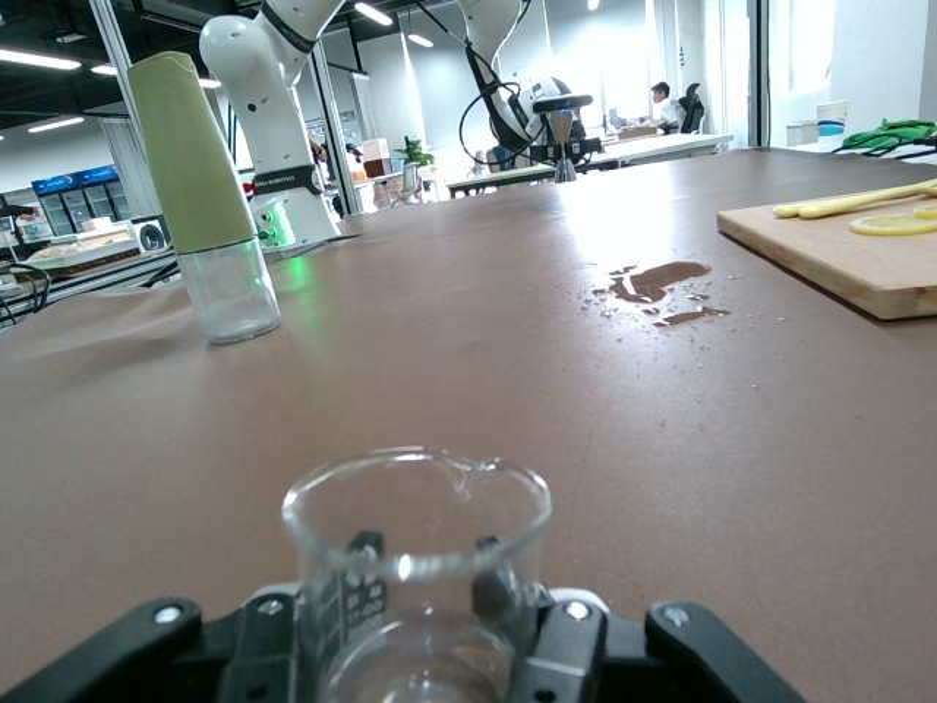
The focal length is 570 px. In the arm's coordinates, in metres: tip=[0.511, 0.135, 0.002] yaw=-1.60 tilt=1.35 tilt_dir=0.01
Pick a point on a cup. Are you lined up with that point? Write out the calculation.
Cup: pixel (417, 541)
Going straight down, the gripper lands at: (434, 560)
Offset right in the picture: about -0.005 m
Offset up in the picture: about 0.009 m
Picture right, in the arm's axes = (cos(yaw), sin(yaw)) = (cos(-1.60), sin(-1.60)) = (-0.029, -1.000)
Picture up, in the arm's axes = (-sin(yaw), cos(yaw)) = (1.000, -0.029)
Move = offset right * picture right + offset up * picture up = -0.005 * (-0.029, -1.000) + 0.009 * (1.000, -0.029) = (0.009, 0.005) m
New position = tip + move = (0.511, 0.135) + (0.009, 0.005) = (0.520, 0.140) m
Distance to move = sqrt(0.009^2 + 0.005^2) = 0.010 m
Lined up (within 0.02 m)? 0.010 < 0.02, so yes
